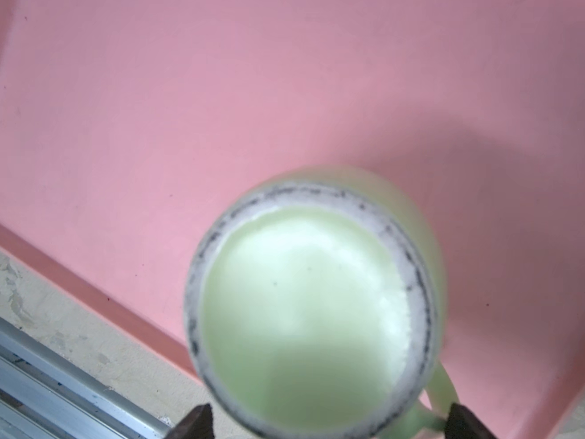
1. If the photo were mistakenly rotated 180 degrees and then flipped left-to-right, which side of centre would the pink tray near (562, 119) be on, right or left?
right
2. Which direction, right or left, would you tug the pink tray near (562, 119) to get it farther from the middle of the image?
right
